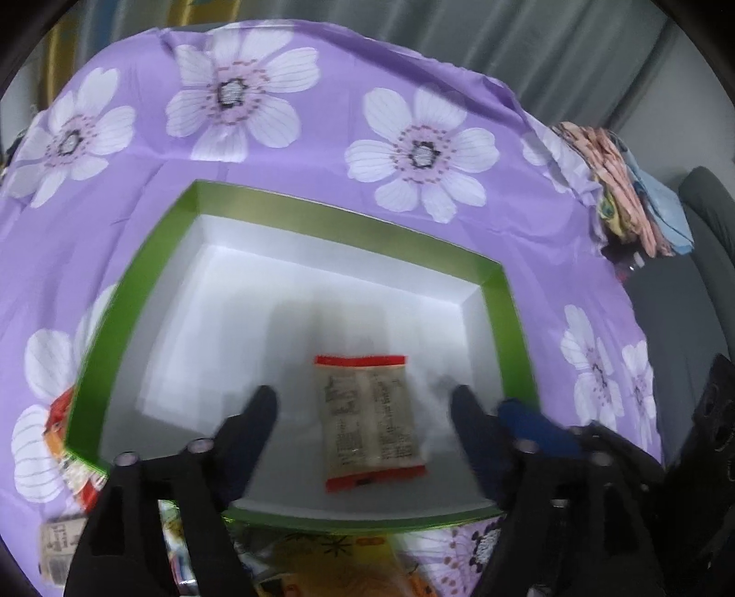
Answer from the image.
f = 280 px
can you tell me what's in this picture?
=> a black gripper is held over an open box with a small red-edged packet inside, on a purple cloth with big white flowers.
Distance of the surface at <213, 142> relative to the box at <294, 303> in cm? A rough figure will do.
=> 29 centimeters.
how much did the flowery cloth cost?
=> there's no way to tell its price from the photo.
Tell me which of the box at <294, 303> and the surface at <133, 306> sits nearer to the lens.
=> The surface at <133, 306>.
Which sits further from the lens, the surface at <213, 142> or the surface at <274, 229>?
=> The surface at <213, 142>.
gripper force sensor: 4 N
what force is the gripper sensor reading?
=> 4 N
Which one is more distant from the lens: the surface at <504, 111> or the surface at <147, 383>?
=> The surface at <504, 111>.
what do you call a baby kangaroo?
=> a joey
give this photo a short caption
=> gripper reaching for a packet in a box
